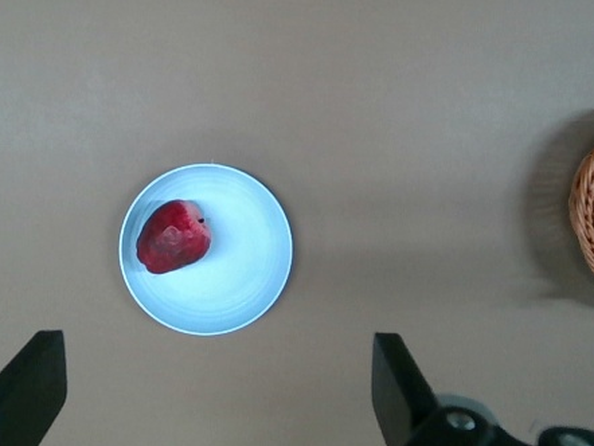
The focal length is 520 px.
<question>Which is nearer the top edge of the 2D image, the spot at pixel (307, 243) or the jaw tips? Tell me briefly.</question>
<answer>The spot at pixel (307, 243) is nearer the top of the 2D image than the jaw tips.</answer>
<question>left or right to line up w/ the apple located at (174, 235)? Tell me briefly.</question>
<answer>Left, as far as I can tell.</answer>
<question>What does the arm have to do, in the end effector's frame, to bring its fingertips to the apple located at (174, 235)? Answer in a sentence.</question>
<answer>Go 7.1 cm left, 4.3 cm down and 37.9 cm forward.</answer>
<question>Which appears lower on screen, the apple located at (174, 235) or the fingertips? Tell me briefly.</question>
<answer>The fingertips are lower in the image.</answer>
